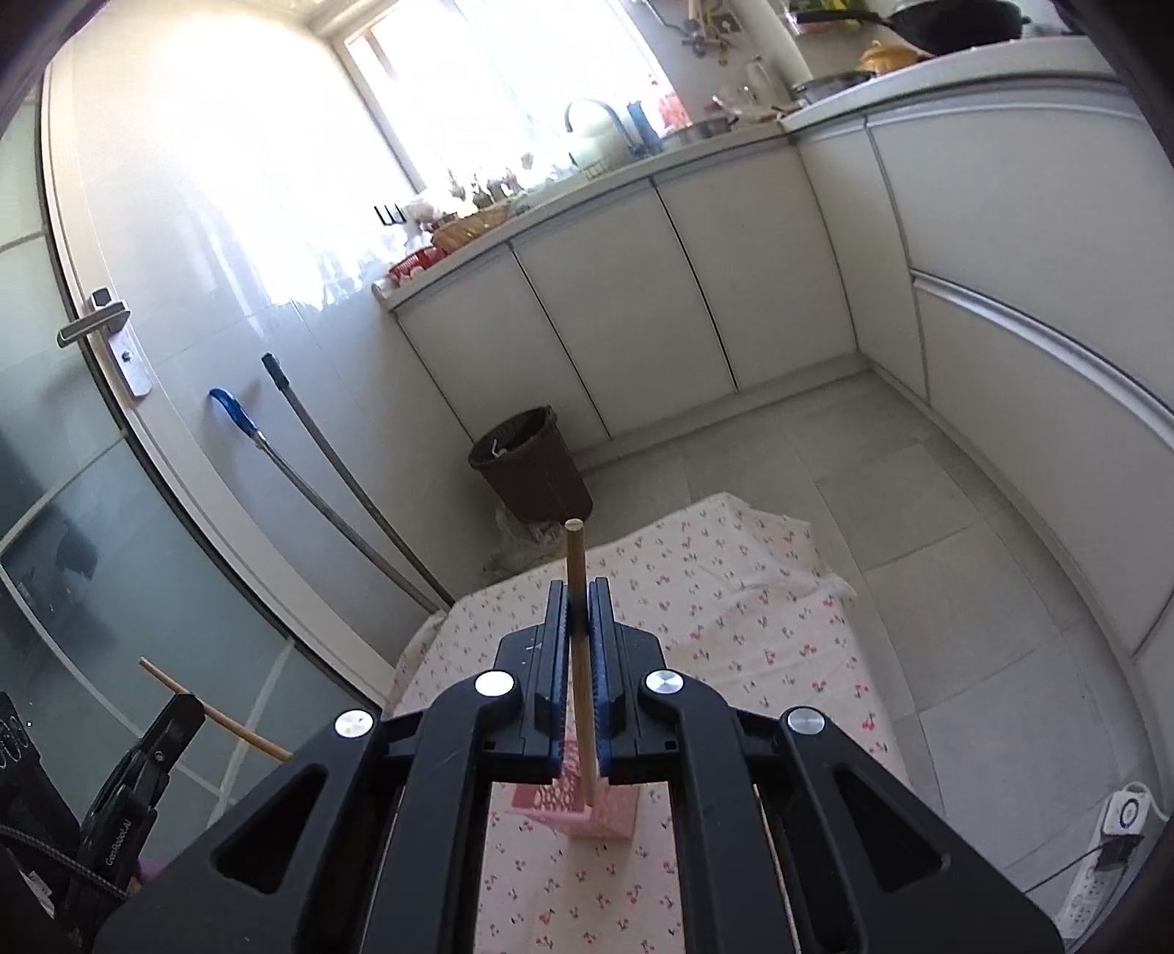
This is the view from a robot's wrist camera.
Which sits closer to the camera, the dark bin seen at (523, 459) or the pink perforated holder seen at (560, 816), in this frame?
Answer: pink perforated holder
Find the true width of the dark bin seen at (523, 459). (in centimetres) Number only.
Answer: 21.9
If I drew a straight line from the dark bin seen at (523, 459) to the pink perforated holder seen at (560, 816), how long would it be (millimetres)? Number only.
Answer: 885
